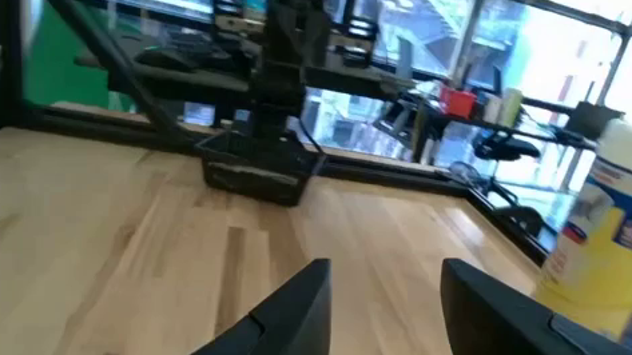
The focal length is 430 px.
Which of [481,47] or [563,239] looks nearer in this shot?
[563,239]

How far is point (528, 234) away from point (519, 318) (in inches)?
24.74

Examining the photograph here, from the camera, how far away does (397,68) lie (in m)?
3.471

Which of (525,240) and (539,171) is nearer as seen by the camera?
(525,240)

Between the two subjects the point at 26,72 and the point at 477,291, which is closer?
the point at 477,291

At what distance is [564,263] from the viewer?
1.219ft

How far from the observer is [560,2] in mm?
3564

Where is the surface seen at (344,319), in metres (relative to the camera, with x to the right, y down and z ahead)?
(0.025, 0.124, 0.369)

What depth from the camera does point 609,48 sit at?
12.062 feet

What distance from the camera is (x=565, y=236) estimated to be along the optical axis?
14.82 inches

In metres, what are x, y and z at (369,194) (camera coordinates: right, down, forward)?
(0.087, 0.027, 0.691)

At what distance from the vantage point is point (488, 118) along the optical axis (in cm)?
245.7

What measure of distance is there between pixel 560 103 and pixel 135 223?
162.95 inches

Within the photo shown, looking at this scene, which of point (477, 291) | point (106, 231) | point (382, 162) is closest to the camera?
point (477, 291)

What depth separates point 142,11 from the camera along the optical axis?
10.936ft

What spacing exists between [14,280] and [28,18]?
17.71 inches

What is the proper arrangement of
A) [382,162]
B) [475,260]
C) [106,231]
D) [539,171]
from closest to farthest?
1. [106,231]
2. [475,260]
3. [382,162]
4. [539,171]

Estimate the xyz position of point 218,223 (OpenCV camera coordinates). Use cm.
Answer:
(-10.9, 5.3, 49.5)

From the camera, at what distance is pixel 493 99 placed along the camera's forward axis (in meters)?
2.439

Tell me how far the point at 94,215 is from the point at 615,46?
449.5cm

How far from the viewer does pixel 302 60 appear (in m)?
0.474

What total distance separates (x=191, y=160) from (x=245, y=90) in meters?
0.365

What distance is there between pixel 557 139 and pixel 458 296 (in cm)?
304.9
